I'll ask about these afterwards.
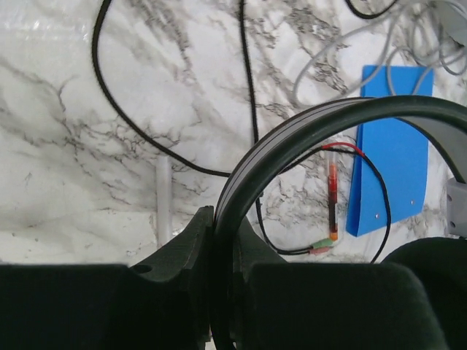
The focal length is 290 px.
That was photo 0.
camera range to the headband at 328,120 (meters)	0.098
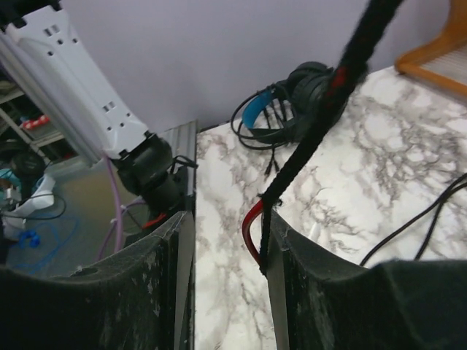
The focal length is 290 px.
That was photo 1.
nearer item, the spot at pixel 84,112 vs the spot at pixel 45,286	spot at pixel 45,286
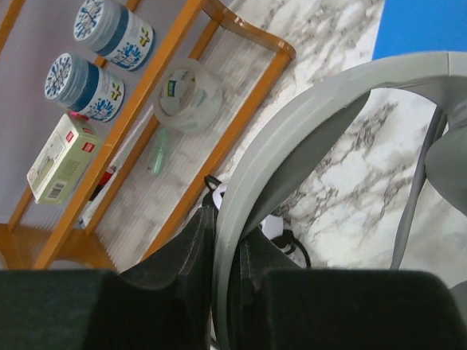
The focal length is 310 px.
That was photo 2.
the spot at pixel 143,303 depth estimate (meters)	0.045
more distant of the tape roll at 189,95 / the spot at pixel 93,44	tape roll at 189,95
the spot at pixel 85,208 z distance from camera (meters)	0.656
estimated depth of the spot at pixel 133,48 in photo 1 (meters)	0.626
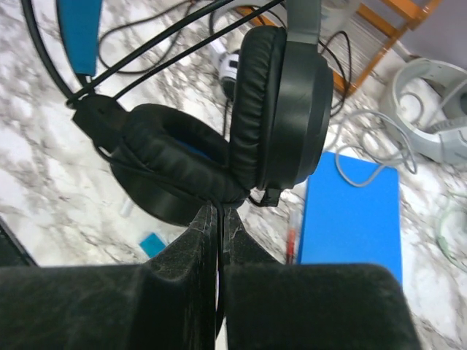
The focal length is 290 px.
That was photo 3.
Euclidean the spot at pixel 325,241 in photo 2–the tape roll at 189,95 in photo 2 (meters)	0.297
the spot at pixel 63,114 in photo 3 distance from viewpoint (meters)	0.435
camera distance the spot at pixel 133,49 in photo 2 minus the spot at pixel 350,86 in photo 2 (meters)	0.272
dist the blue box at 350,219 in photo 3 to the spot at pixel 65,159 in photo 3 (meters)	0.443
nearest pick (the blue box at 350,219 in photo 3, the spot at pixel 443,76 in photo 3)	blue box at 350,219 in photo 3
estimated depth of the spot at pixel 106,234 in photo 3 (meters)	0.402
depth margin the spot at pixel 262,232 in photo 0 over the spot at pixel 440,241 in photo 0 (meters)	0.189
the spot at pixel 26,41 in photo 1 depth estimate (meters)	0.321
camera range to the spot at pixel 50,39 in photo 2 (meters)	0.431
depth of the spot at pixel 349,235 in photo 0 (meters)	0.426
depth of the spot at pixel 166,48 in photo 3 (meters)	0.488
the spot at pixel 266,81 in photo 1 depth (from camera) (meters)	0.697
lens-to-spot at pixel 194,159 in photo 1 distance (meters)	0.625
